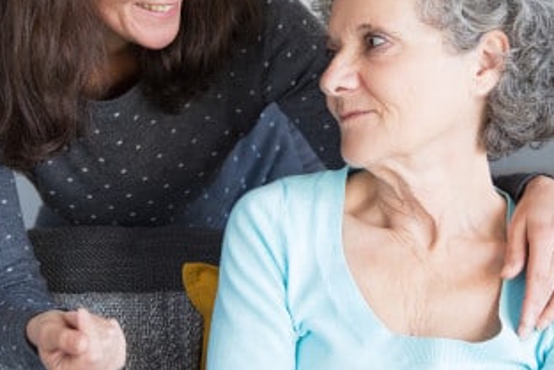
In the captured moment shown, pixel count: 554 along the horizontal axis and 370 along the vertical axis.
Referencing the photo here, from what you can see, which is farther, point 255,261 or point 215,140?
point 215,140

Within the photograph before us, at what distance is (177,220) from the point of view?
2.15 metres

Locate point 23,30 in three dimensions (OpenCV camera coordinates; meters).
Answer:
(-0.32, -0.20, 1.74)

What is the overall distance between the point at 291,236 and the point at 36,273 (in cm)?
41

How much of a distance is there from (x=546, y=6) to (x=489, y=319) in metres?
0.38

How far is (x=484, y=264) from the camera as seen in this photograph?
1.62m

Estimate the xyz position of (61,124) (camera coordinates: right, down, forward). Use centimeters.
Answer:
(-28, -8, 180)

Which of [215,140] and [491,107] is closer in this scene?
[491,107]

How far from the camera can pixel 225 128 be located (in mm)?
2021

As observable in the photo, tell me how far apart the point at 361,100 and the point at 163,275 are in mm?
537

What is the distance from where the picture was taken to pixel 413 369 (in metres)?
1.53

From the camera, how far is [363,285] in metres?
1.62

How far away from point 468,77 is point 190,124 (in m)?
0.54

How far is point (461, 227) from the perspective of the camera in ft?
5.40

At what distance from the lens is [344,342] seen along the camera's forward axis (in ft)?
5.16

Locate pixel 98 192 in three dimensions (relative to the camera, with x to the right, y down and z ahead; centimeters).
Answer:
(-27, 1, 205)

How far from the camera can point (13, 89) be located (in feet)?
5.76

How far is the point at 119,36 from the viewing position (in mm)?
1937

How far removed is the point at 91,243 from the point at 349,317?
55cm

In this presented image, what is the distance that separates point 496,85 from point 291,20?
0.45 m
